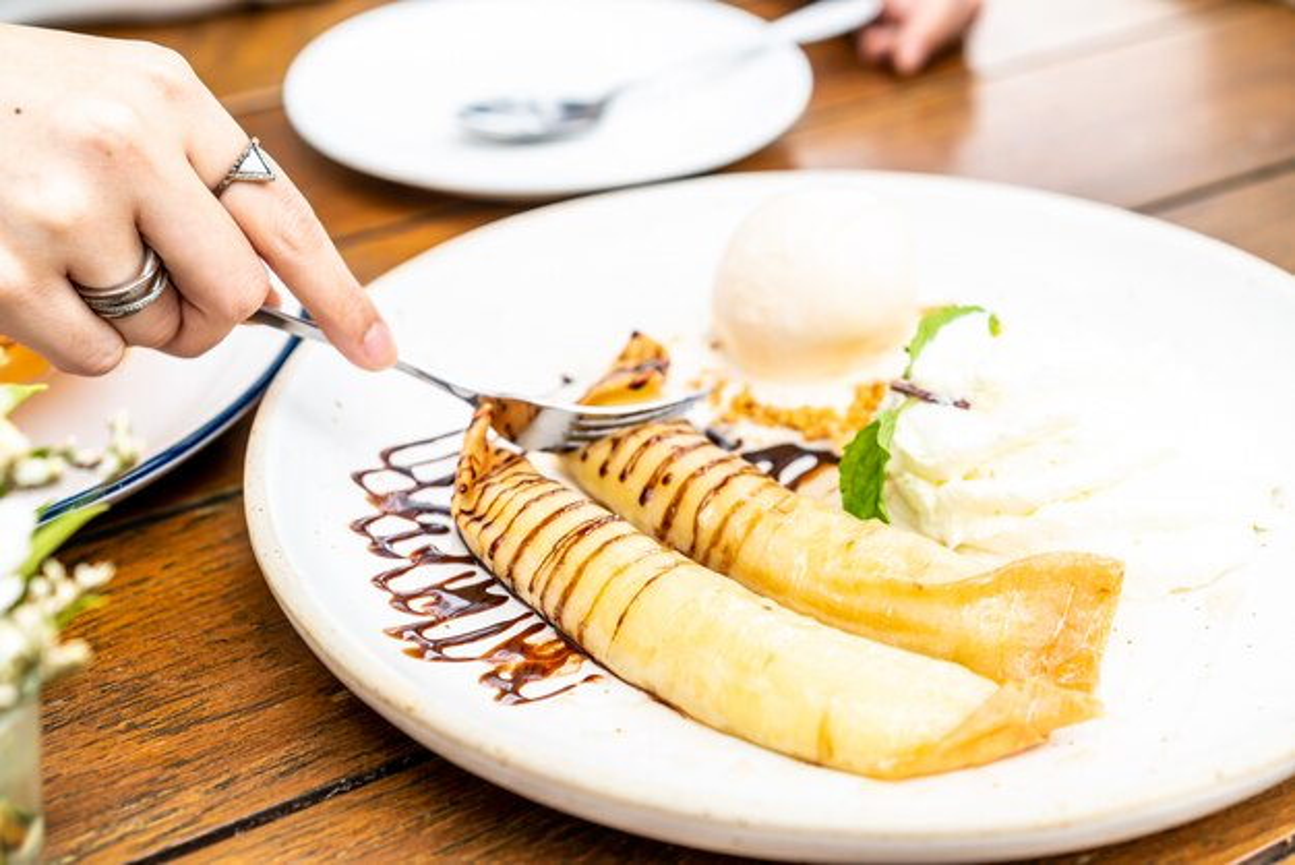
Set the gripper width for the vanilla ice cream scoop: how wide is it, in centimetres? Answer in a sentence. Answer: I'd say 5.1 cm.
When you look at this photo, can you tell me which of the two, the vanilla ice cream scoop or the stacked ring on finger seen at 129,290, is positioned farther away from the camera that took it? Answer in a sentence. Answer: I'd go with the vanilla ice cream scoop.
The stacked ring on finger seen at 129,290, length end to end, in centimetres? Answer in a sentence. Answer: It comes to about 1.9 cm.
